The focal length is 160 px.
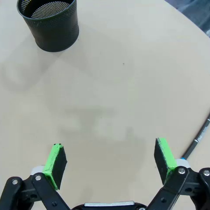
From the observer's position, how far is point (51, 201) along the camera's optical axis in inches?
2.79

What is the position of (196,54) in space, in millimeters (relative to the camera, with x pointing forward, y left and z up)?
(286, -194, 108)

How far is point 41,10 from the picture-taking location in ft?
0.691

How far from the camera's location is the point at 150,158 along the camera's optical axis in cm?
25.0

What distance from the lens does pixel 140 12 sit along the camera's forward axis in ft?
0.917

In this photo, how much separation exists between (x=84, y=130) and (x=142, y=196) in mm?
154

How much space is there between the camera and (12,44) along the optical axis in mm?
241

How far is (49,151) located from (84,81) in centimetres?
12.5

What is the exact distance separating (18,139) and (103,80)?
17.0 centimetres

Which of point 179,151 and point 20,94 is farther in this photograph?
point 179,151

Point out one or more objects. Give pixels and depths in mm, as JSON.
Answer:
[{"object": "black pen", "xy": [198, 139], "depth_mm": 258}, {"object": "desk", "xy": [119, 87], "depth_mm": 256}]

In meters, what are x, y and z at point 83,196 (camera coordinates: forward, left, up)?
(0.230, 0.035, -0.151)

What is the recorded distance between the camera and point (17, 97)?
23.4 cm

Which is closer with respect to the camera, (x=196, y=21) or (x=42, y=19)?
(x=42, y=19)

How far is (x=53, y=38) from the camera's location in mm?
209

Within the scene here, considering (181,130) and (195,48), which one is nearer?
(181,130)

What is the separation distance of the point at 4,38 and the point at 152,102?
29.7 cm

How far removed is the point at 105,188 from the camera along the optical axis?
236mm
